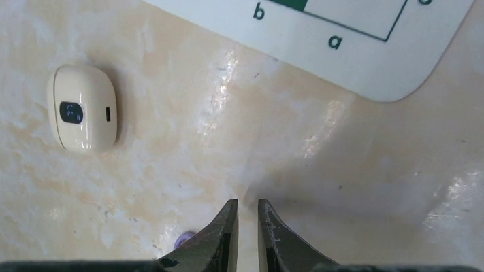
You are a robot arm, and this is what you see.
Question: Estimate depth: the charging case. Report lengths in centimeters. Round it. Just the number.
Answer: 16

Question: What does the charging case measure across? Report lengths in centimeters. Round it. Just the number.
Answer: 4

